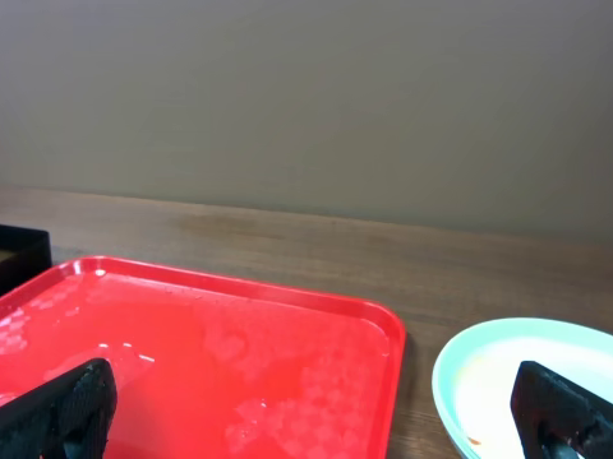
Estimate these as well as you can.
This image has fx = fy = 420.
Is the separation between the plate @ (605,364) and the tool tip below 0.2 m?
nope

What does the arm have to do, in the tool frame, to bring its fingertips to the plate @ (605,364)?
0.241 m right, then 0.173 m down, then 0.193 m forward

